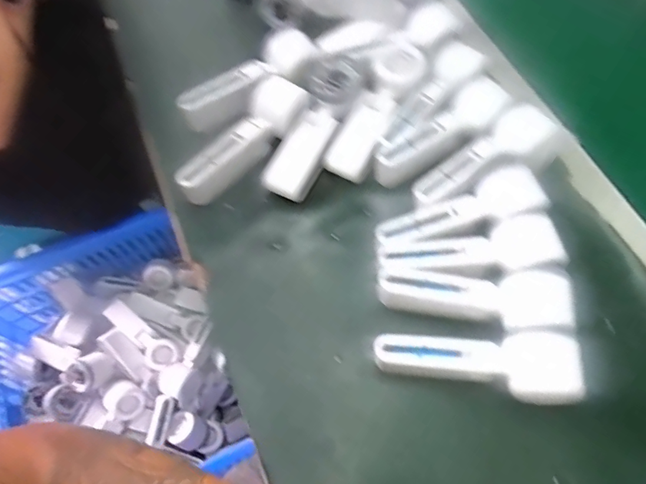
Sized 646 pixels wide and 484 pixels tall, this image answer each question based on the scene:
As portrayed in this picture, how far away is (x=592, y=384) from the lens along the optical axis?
1.301 ft

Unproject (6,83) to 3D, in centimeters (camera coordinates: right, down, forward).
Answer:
(-32.1, -16.1, 49.6)

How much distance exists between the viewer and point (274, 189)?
1.585 feet

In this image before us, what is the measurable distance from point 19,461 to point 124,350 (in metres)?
0.578

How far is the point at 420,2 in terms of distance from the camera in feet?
1.821

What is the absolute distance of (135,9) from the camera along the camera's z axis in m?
0.705

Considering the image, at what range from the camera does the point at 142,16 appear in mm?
712

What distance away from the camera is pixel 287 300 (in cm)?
44.1

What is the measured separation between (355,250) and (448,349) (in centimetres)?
13.8

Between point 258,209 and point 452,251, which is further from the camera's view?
point 258,209

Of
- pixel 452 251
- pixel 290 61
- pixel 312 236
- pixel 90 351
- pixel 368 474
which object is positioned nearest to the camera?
pixel 368 474

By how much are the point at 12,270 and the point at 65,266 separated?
78 millimetres

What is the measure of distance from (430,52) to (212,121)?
251mm

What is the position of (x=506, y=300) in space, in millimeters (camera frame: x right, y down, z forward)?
(160, 51, 397)

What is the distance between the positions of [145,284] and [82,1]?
479mm

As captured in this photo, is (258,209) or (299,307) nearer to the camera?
(299,307)

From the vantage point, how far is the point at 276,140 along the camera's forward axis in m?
0.499

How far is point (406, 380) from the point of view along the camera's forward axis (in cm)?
40.6

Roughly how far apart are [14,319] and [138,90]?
49.8cm

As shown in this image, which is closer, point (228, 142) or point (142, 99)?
point (228, 142)

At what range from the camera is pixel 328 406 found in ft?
1.296

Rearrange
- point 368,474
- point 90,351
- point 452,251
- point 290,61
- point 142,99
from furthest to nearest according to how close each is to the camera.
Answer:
point 90,351 > point 142,99 > point 290,61 > point 452,251 > point 368,474

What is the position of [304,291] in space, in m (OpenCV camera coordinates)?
(-0.018, 0.048, 0.444)
